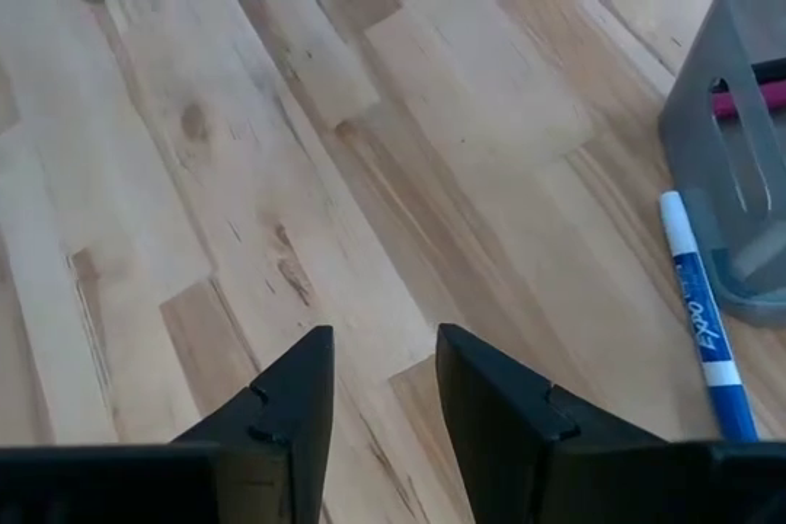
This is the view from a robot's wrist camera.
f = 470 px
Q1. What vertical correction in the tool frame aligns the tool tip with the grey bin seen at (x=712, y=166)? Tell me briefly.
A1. Approximately 0.9 inches up.

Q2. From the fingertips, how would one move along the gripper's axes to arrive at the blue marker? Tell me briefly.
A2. About 5.9 inches right, 2.2 inches down and 2.9 inches forward.

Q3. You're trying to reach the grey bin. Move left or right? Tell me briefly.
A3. Right for the grey bin.

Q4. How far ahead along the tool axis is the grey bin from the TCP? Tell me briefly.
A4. Roughly 4.2 inches.

